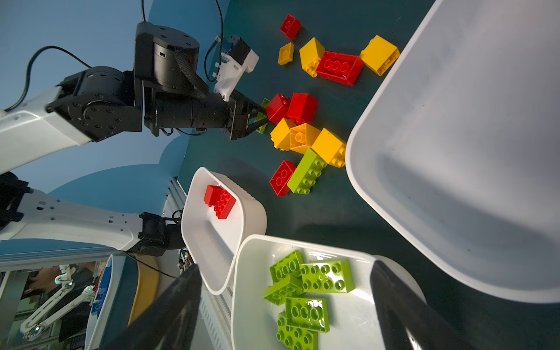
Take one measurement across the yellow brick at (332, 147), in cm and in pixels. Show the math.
Actual size ≈ 3.3 cm
Edges: (324, 160), (339, 138)
Apparent size = √((339 − 324)² + (160 − 138)²) = 27 px
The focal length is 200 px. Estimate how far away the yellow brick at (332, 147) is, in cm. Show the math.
Distance = focal length × actual size / apparent size = 200 × 3.3 / 27 = 24.4 cm
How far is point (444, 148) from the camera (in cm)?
19.7
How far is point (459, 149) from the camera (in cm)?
18.9
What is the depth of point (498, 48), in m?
0.181
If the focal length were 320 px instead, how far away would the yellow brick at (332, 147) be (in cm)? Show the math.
Distance = focal length × actual size / apparent size = 320 × 3.3 / 27 = 39.1 cm
